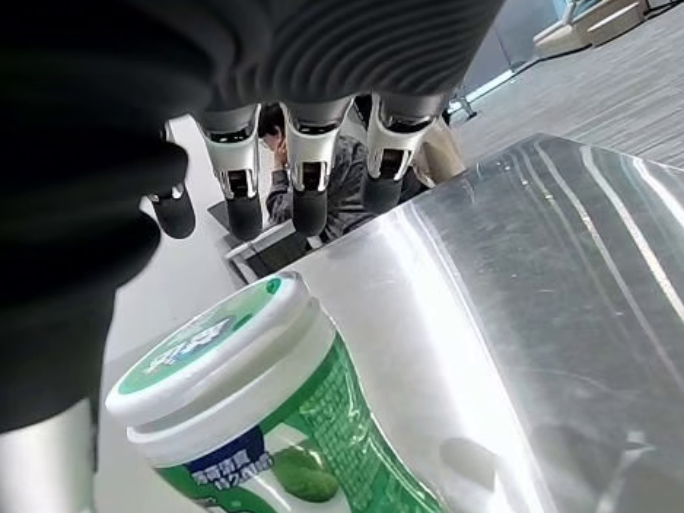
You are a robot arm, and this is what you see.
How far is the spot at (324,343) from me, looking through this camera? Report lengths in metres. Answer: Maybe 0.113 m.
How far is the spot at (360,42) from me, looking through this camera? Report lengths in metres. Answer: Maybe 0.071 m.
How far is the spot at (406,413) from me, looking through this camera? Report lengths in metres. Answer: Maybe 0.224 m.
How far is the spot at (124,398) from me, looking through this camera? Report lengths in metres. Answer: Maybe 0.100 m.
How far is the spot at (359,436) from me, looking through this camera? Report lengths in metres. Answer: Maybe 0.121 m.
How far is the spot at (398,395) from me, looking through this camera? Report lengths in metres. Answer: Maybe 0.240 m.
